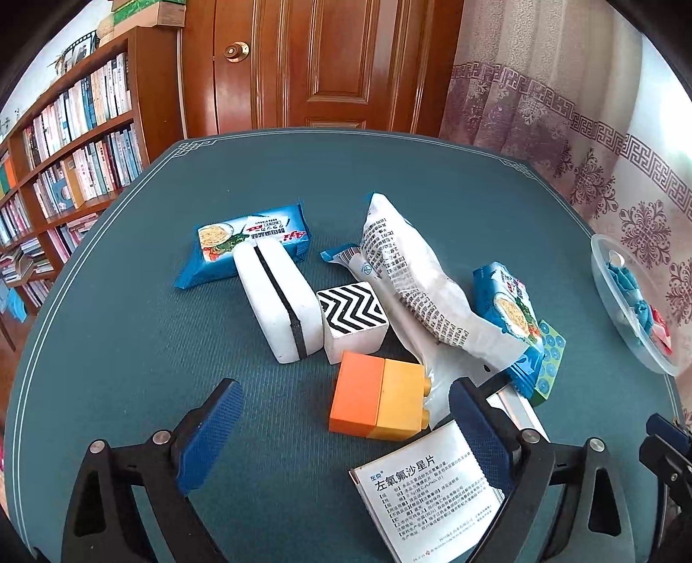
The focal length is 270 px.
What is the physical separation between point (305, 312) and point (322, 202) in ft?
0.54

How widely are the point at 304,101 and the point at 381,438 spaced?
2.819 ft

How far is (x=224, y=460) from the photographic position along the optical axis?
0.11m

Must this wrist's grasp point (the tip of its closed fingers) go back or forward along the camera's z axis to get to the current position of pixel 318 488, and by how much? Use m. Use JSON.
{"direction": "back", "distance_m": 0.027}

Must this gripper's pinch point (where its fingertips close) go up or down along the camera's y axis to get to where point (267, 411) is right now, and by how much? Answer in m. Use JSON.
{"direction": "down", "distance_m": 0.020}

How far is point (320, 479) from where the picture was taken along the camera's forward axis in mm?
106

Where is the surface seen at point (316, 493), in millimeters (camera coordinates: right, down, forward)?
(-15, 88, 102)

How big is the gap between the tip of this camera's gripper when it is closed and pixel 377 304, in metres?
0.04

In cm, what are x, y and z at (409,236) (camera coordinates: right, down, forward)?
(3.5, -3.8, 14.4)

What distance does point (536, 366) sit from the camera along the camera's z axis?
11.4cm

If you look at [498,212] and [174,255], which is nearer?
[174,255]

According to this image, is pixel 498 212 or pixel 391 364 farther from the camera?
pixel 498 212

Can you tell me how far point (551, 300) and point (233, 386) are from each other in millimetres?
256

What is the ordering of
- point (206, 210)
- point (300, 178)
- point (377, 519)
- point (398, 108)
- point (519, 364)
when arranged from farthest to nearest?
point (398, 108) > point (300, 178) > point (206, 210) > point (519, 364) > point (377, 519)

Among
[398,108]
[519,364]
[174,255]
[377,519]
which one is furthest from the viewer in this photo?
[398,108]

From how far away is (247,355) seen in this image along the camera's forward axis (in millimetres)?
145

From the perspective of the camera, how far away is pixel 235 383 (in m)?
0.10

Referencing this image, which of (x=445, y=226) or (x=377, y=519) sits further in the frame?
(x=445, y=226)

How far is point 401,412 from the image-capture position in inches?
4.03

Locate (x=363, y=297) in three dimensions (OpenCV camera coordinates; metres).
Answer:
(0.008, -0.003, 0.138)

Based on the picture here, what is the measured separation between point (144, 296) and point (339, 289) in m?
0.15

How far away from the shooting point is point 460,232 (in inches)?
9.34

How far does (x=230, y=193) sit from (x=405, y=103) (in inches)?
28.29

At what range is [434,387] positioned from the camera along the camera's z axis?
0.12 metres

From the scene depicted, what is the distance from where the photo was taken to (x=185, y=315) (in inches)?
6.16

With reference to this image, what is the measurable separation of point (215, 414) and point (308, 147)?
1.223ft

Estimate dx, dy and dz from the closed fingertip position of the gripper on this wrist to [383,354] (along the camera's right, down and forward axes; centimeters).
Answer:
(2.1, -0.6, 2.0)
